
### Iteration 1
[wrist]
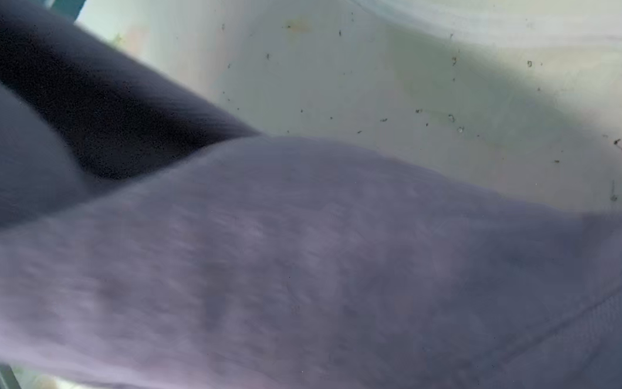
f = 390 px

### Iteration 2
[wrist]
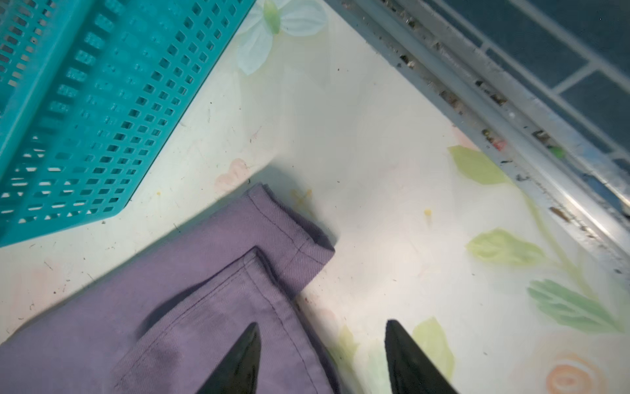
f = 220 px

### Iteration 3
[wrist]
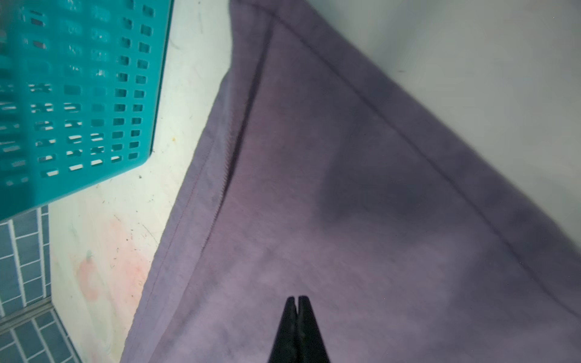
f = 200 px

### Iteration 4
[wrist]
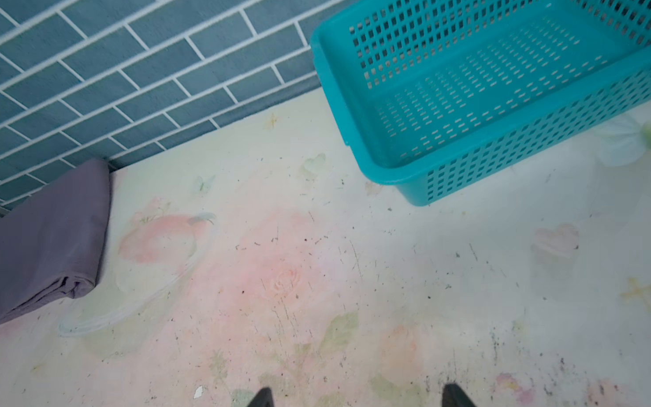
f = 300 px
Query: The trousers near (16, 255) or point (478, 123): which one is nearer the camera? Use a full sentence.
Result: Measured from the camera, the closer of the trousers near (16, 255) and point (478, 123) is point (478, 123).
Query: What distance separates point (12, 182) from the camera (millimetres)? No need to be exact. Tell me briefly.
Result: The camera is separated from point (12, 182) by 671mm.
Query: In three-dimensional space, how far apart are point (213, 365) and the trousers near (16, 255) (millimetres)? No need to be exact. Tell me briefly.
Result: Straight-line distance, point (213, 365) to the trousers near (16, 255): 473mm.
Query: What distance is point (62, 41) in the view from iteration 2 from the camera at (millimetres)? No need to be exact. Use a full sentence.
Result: From the look of it, point (62, 41) in the view from iteration 2 is 107mm from the camera.
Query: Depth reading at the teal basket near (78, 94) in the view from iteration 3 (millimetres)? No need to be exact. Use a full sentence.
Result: The camera is separated from the teal basket near (78, 94) in the view from iteration 3 by 127mm.
